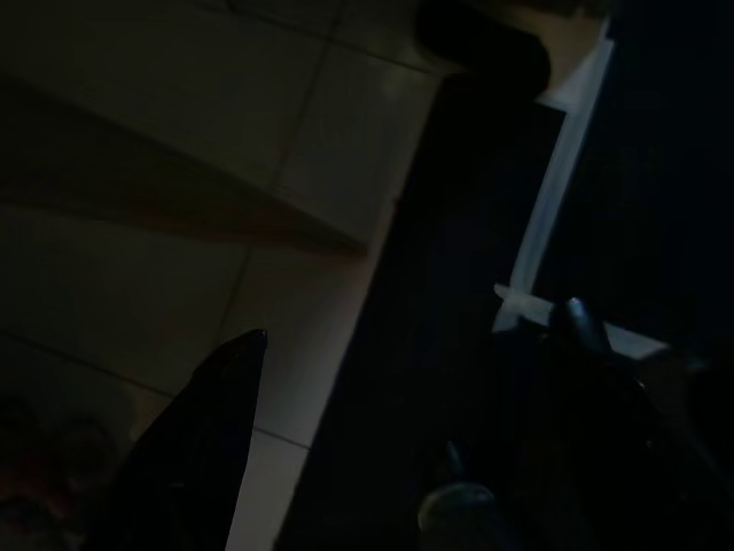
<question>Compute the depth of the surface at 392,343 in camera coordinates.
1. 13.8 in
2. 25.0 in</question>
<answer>2</answer>
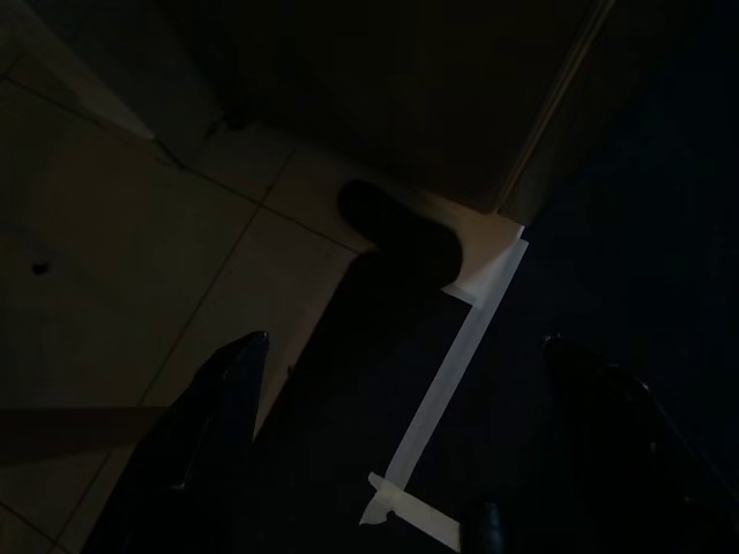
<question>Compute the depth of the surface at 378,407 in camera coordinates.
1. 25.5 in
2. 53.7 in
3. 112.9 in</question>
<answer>1</answer>
